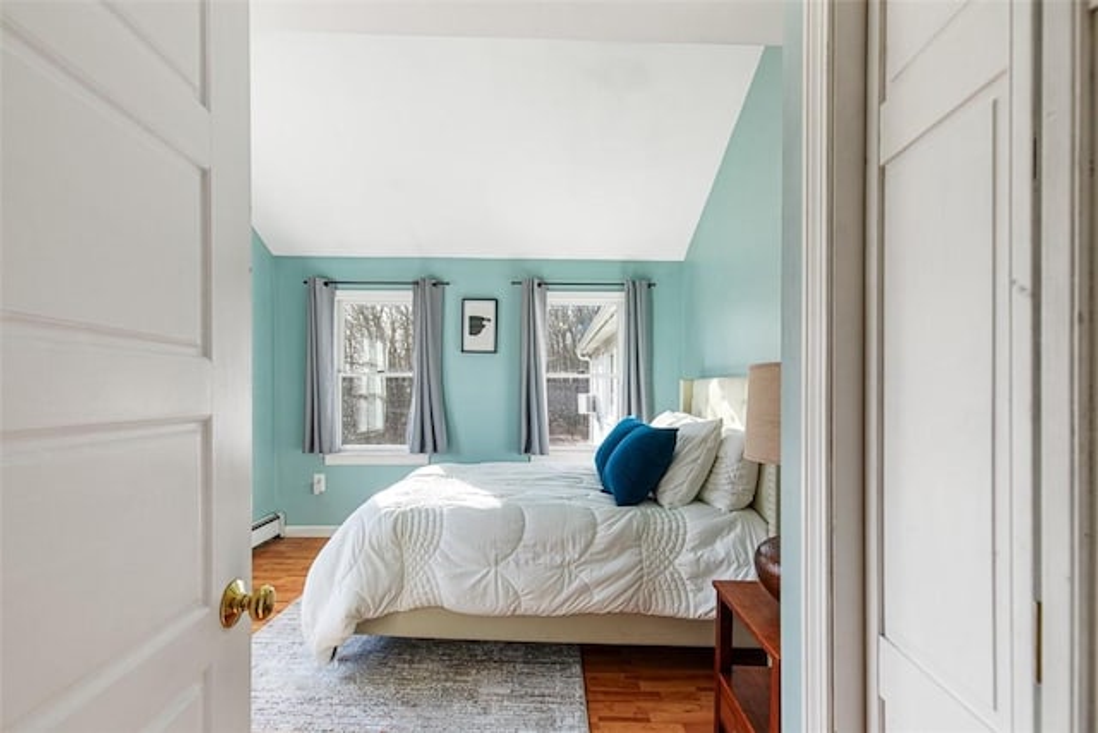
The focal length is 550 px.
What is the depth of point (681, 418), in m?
3.312
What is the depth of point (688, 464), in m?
2.514
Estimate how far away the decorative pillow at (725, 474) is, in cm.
241.4
